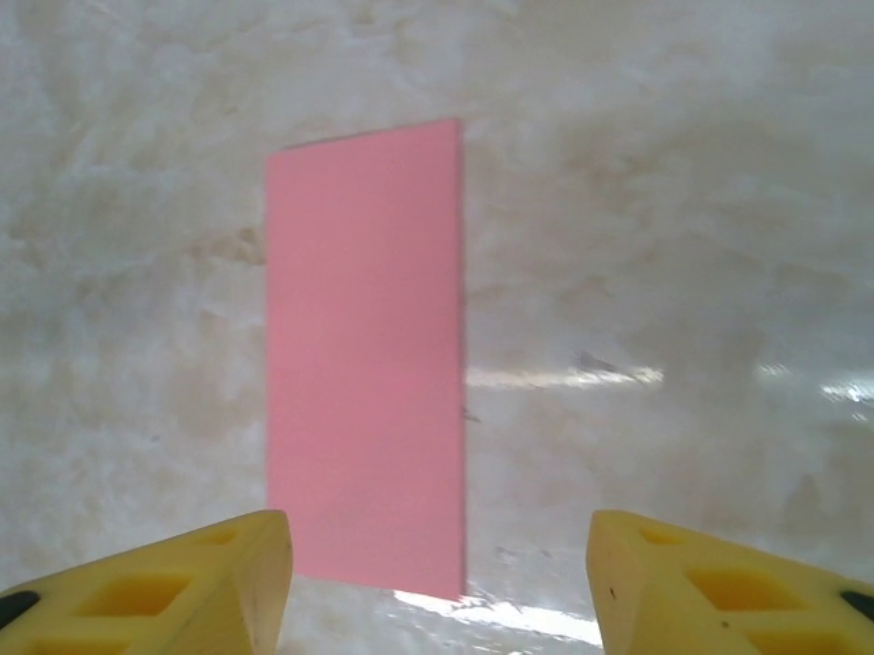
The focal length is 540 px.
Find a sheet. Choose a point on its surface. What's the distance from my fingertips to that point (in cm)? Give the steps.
Where the fingertips would meet: pixel (441, 536), depth ≈ 9.3 cm
Sheet: pixel (366, 355), depth ≈ 23.2 cm
Forward = object depth − fingertip depth = 23.2 − 9.3 = 13.9 cm
Right of the fingertips ≈ -3.1 cm
Down from the fingertips ≈ -2.6 cm
Straight-line distance = √(forward² + right² + down²) = √(13.9² + (-3.1)² + (-2.6)²) = 14.5 cm
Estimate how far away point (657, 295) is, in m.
0.185
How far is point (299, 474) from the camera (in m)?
0.242
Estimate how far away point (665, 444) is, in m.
0.179
